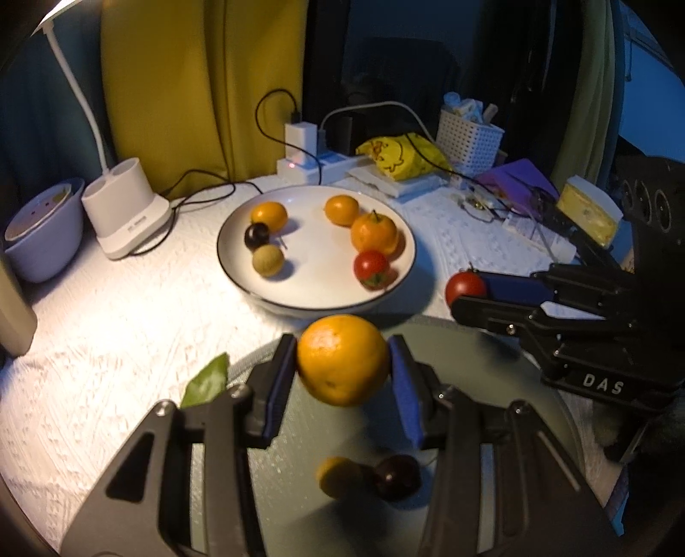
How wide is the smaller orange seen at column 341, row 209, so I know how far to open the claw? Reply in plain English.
1.4 inches or so.
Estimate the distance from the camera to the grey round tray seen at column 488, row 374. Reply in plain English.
6.6 inches or so.
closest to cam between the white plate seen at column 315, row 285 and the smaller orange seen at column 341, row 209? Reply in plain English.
the white plate
